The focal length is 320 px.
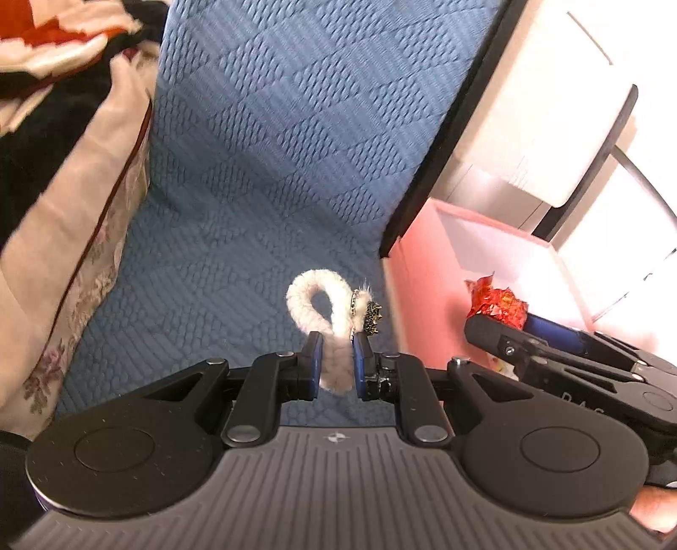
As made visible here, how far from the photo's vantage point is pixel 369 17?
0.274m

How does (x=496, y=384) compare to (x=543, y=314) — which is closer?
(x=496, y=384)

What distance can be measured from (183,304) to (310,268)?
0.574ft

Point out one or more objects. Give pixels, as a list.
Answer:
- small dark studded charm (372, 317)

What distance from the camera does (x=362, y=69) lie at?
0.320 meters

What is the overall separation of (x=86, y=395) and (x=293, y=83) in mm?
400

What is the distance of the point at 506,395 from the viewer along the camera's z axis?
75 millimetres

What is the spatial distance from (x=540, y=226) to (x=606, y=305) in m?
0.227

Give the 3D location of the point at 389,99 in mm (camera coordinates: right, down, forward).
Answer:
(64, -204, 348)

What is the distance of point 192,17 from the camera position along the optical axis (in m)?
0.242

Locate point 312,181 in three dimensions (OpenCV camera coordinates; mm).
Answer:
(-34, -117, 429)

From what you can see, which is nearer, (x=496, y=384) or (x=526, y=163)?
(x=496, y=384)

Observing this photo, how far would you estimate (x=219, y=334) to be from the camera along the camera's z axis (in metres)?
0.315

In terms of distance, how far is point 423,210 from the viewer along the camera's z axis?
442mm

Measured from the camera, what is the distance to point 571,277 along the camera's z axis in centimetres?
57.8

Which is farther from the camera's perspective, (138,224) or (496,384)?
(138,224)

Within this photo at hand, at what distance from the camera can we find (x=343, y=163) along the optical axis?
0.411 metres

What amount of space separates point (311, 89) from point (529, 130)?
338mm
